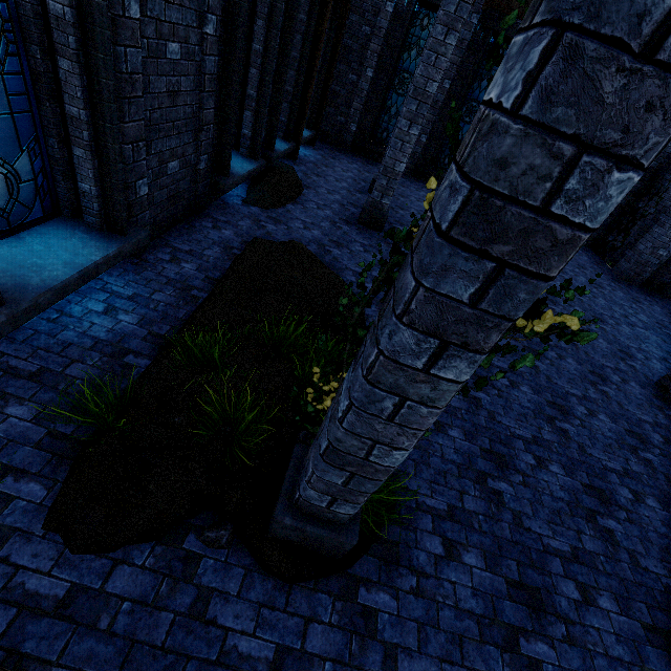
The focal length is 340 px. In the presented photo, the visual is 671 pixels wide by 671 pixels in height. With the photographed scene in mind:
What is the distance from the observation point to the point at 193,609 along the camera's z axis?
243 cm

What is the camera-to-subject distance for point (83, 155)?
3.70 metres

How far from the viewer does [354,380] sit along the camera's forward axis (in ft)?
5.98

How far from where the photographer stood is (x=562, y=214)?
1076mm

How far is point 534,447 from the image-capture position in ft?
15.7

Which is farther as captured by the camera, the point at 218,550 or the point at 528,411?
the point at 528,411

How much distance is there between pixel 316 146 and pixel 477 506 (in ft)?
47.4

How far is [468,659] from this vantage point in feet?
8.91

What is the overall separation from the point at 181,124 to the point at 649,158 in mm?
6073

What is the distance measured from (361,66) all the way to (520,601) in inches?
653

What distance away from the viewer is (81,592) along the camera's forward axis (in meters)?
2.32

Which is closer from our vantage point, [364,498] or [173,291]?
[364,498]

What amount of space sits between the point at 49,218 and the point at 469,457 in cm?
593

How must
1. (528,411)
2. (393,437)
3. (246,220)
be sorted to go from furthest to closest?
(246,220) > (528,411) > (393,437)

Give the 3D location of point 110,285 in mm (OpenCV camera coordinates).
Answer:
(-3045, -674, 4543)

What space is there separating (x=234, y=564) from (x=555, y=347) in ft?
24.2

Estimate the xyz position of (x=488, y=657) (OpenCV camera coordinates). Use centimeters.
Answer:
(126, 266, 277)

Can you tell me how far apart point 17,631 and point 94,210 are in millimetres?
4031

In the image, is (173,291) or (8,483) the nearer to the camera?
(8,483)

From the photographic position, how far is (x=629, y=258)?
43.5 ft

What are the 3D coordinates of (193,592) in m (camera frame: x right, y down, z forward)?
(-1.06, 1.92, 2.50)

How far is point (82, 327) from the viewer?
3.91 metres

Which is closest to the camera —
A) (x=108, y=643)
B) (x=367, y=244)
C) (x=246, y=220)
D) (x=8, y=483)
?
(x=108, y=643)
